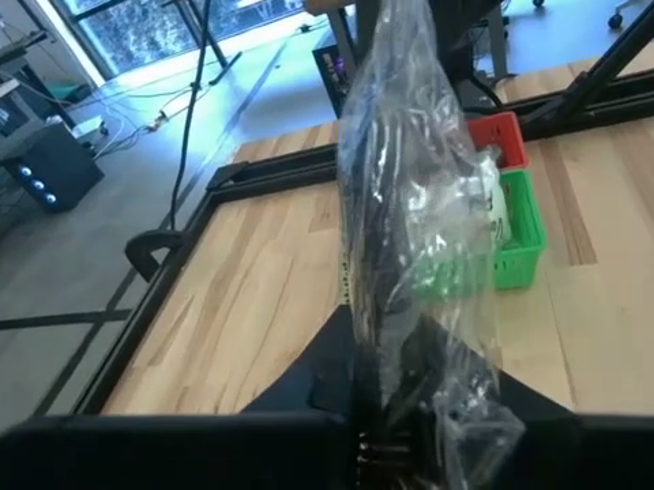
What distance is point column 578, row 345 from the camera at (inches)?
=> 13.0 inches
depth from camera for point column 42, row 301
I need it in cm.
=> 249.0 centimeters
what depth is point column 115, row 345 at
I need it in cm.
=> 51.7 centimeters
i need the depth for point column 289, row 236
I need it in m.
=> 0.578 meters
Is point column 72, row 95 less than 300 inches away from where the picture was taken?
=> yes
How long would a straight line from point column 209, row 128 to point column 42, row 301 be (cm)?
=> 168.7 centimeters
